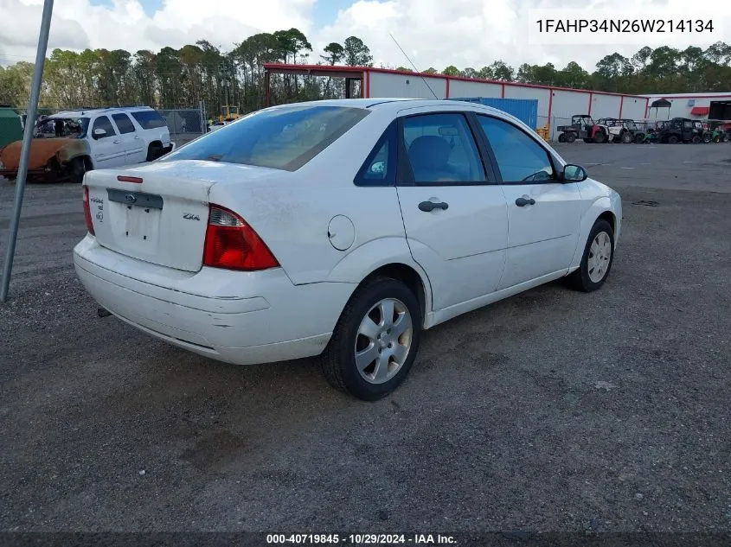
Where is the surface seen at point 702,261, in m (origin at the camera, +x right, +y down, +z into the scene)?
(3.84, -0.14, 6.52)

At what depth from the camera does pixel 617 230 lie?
5.41m

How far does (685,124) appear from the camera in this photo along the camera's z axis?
40.2 metres

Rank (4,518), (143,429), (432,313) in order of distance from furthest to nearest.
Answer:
(432,313) → (143,429) → (4,518)

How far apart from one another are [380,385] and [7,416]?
2054 mm

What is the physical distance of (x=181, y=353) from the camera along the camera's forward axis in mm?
3938

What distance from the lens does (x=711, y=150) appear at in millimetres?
31594

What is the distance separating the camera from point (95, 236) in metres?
3.36

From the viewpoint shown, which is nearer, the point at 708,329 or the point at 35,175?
the point at 708,329

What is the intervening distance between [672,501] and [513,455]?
0.68 m

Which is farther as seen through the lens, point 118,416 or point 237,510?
point 118,416

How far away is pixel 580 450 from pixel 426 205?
60.2 inches

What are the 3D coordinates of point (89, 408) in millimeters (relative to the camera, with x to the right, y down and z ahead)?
(-1554, 760, 3217)

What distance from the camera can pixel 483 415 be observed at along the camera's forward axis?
3135 mm

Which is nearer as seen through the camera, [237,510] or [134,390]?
[237,510]

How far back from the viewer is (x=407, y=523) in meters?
2.31

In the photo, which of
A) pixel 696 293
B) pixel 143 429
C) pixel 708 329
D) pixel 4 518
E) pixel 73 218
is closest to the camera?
pixel 4 518

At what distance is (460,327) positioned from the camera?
445cm

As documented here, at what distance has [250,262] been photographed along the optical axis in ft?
8.53

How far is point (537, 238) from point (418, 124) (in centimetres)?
134

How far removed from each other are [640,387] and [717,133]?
157ft

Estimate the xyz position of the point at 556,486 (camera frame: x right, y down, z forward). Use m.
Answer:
(0.85, 0.94, 2.53)

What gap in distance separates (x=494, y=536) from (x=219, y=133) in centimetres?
289
